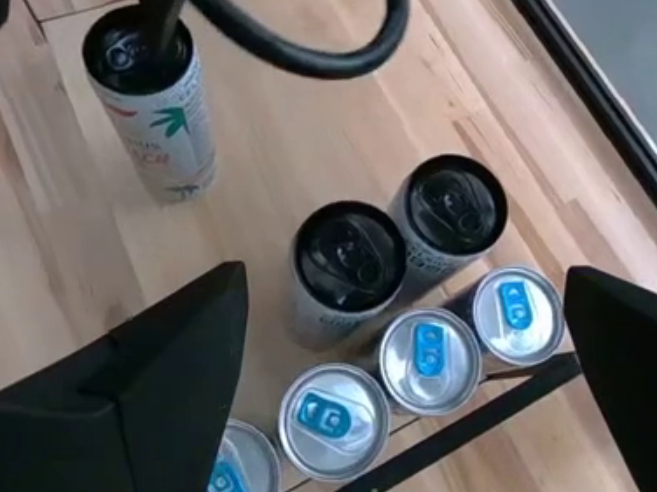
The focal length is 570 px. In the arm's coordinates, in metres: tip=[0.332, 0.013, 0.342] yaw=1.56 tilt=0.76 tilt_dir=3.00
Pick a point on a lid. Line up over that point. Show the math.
Lid: pixel (428, 342)
Where the gripper would land: (344, 366)
Gap right in the picture ≈ 0.042 m
Gap up in the picture ≈ 0.011 m
Picture right, in the arm's axes = (cos(yaw), sin(yaw)) = (cos(1.56), sin(1.56)) = (0.011, 1.000)
Picture up, in the arm's axes = (-sin(yaw), cos(yaw)) = (-1.000, 0.011)
Move = gap right × picture right + gap up × picture up = 0.042 × (0.011, 1.000) + 0.011 × (-1.000, 0.011) = (-0.011, 0.042) m
Goal = tip + move = (0.332, 0.013) + (-0.011, 0.042) = (0.321, 0.055) m
Distance to move = √((-0.011)² + 0.042²) = 0.043 m
Lined up to begin with (within 0.02 m)? 0.043 ≥ 0.02, so no
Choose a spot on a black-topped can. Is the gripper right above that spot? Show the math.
Black-topped can: pixel (448, 208)
Where the gripper would land: (344, 366)
Gap right in the picture ≈ 0.050 m
Gap up in the picture ≈ 0.076 m
Picture right, in the arm's axes = (cos(yaw), sin(yaw)) = (cos(1.56), sin(1.56)) = (0.011, 1.000)
Picture up, in the arm's axes = (-sin(yaw), cos(yaw)) = (-1.000, 0.011)
Move = gap right × picture right + gap up × picture up = 0.050 × (0.011, 1.000) + 0.076 × (-1.000, 0.011) = (-0.075, 0.051) m
Goal = tip + move = (0.332, 0.013) + (-0.075, 0.051) = (0.257, 0.064) m
Distance to move = √((-0.075)² + 0.051²) = 0.091 m
Lined up (within 0.02 m)? 0.091 ≥ 0.02, so no
